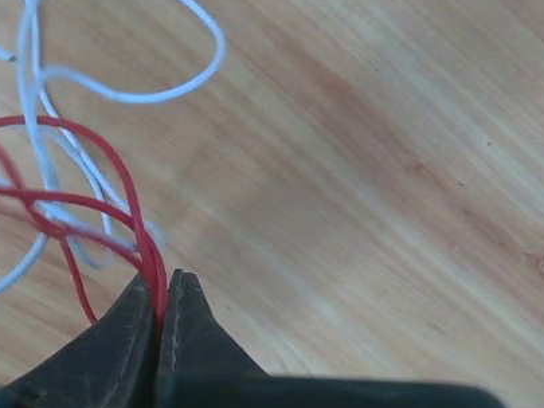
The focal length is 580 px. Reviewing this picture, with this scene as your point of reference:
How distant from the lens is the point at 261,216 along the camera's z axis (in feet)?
0.575

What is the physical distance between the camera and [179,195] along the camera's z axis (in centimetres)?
16.9

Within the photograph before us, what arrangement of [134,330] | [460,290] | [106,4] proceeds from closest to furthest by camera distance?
[134,330]
[106,4]
[460,290]

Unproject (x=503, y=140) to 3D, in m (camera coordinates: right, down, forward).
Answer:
(0.066, -0.018, 0.179)

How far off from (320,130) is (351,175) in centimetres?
1.7

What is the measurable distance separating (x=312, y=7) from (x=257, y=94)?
27 millimetres

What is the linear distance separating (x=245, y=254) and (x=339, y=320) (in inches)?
1.53

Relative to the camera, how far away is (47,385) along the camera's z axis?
0.073 m

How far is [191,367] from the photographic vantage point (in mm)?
84

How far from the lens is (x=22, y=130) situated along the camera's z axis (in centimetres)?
15.6

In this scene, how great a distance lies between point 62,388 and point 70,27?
0.357 feet

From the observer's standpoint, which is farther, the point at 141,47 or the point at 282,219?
the point at 282,219

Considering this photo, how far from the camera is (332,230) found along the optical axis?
0.590 feet

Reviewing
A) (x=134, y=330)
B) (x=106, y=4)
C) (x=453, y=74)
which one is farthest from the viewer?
(x=453, y=74)

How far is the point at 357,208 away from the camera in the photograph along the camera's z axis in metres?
0.179

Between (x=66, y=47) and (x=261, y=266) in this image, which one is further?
(x=261, y=266)

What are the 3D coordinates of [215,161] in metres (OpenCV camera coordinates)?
(-0.017, -0.012, 0.167)

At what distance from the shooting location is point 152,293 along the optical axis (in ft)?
0.408

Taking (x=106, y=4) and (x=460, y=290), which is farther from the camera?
(x=460, y=290)

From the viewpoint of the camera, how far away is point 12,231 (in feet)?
0.540

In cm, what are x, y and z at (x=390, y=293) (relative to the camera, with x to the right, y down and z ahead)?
(3.7, 2.8, 19.0)

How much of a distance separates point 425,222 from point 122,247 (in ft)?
0.302
